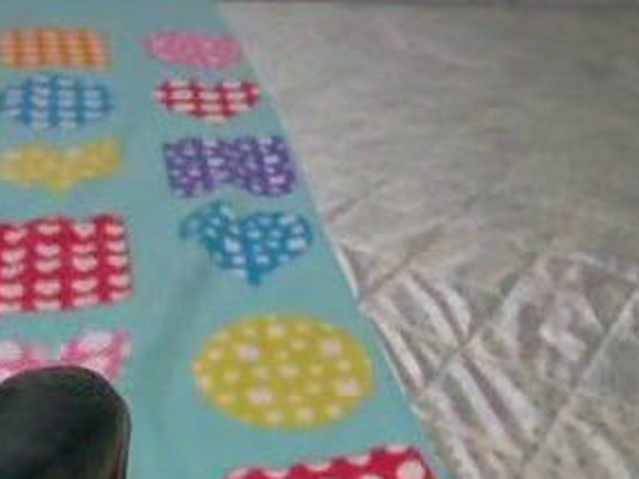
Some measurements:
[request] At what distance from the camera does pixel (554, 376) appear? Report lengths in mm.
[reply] 722 mm
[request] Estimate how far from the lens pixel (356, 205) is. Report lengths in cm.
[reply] 94.8 cm
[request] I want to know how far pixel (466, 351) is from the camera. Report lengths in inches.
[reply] 29.2 in
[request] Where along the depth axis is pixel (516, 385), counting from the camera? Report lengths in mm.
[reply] 709 mm
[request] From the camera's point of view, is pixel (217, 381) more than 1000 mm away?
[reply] No
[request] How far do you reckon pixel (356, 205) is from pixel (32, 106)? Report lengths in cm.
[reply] 40.0 cm
